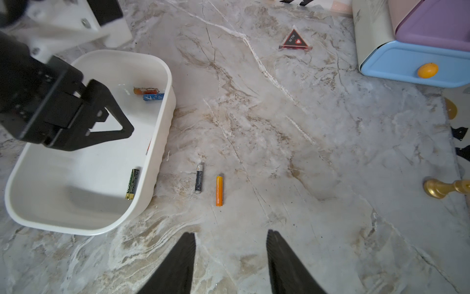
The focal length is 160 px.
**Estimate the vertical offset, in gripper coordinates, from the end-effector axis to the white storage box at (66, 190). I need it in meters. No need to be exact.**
down by 0.09 meters

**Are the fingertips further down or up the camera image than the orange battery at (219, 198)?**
down

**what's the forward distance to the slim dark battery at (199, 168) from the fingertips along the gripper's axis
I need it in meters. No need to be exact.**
around 0.16 meters

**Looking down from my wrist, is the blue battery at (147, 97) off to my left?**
yes

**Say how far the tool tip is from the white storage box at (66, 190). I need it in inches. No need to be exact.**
around 12 inches

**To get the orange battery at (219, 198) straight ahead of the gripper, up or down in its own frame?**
down

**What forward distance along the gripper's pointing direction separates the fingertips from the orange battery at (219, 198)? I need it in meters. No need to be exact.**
around 0.13 meters

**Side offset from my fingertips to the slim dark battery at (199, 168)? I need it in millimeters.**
left by 53 millimeters

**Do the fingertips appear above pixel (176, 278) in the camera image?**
yes

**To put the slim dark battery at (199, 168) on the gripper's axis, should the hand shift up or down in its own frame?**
down

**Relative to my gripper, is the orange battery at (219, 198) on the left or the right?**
left

